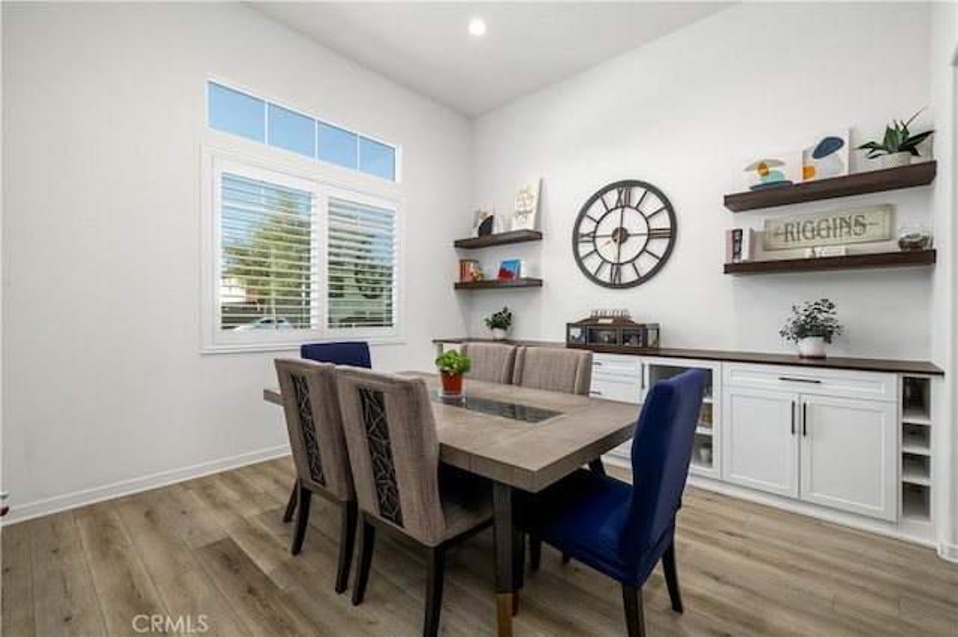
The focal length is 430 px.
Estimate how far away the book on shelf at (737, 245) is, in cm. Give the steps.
Edge pixels: (738, 228), (738, 262)
Physical size ≈ 24.6 cm
Size in pixels = 262 - 228 = 34 px
Distance from the camera = focal length * physical size / size in pixels = 430 * 24.6 / 34 = 311.1 cm
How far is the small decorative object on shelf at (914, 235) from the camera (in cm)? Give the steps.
Edge pixels: (897, 237), (931, 237)
Physical size ≈ 19.3 cm
Size in pixels = 931 - 897 = 34 px
Distance from the camera = focal length * physical size / size in pixels = 430 * 19.3 / 34 = 244.1 cm
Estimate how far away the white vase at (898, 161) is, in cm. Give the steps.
Edge pixels: (881, 162), (912, 157)
Physical size ≈ 18.3 cm
Size in pixels = sqrt((912 - 881)^2 + (162 - 157)^2) = 31 px
Distance from the camera = focal length * physical size / size in pixels = 430 * 18.3 / 31 = 253.8 cm
